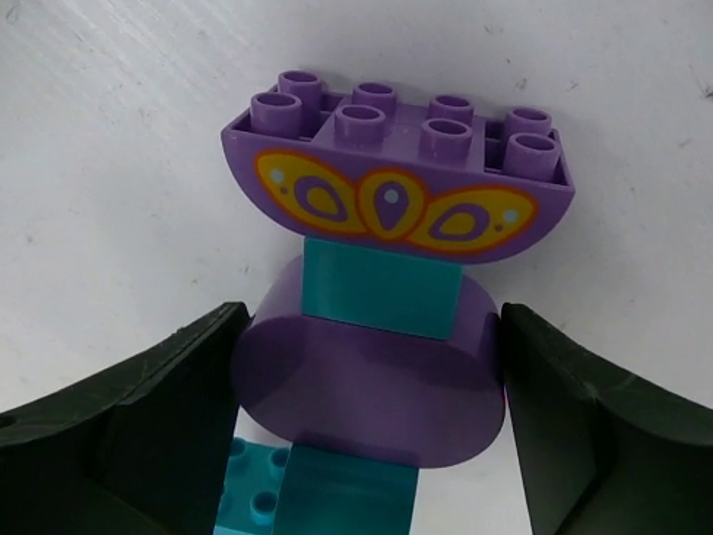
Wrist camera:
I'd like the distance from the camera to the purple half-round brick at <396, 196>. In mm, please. 99 millimetres
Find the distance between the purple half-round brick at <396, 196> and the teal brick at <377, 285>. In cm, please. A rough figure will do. 2 centimetres
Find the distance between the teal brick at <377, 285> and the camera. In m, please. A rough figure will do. 0.11 metres
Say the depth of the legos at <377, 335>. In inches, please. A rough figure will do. 5 inches
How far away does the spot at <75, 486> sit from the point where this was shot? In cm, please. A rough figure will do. 7 centimetres
